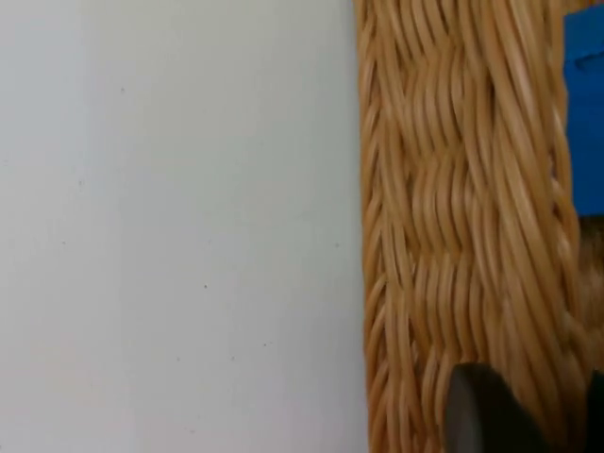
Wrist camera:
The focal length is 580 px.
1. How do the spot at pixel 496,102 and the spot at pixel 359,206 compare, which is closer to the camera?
the spot at pixel 496,102
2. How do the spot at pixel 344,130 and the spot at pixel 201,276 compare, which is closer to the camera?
the spot at pixel 201,276
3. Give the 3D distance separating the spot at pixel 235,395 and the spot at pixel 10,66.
approximately 115 millimeters
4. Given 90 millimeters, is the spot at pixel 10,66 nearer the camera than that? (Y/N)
N
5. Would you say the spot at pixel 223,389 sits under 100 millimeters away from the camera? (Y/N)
N
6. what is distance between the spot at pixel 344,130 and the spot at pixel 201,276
approximately 75 millimeters
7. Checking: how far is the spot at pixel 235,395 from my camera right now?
approximately 181 millimeters
